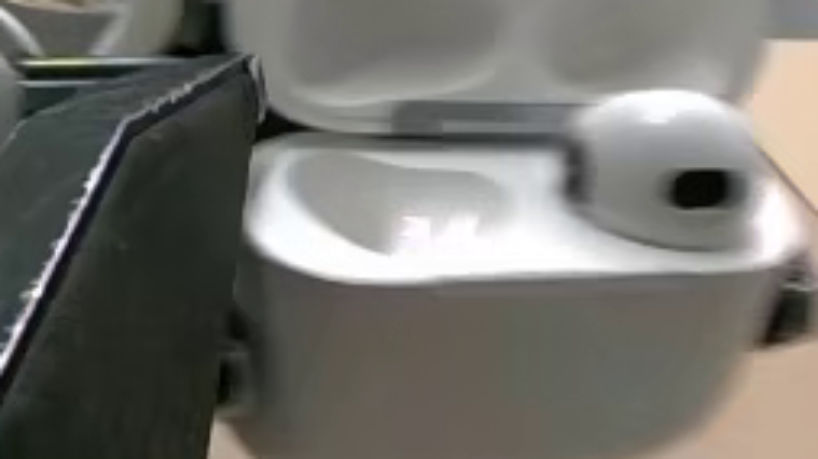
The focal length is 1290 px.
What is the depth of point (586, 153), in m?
0.137
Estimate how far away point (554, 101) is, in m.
0.162
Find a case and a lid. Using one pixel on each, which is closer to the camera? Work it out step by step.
Case: pixel (451, 331), depth ≈ 12.5 cm
Lid: pixel (392, 11), depth ≈ 15.9 cm
Compare the depths: 12.5 < 15.9
Closer: case
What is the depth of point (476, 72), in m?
0.161
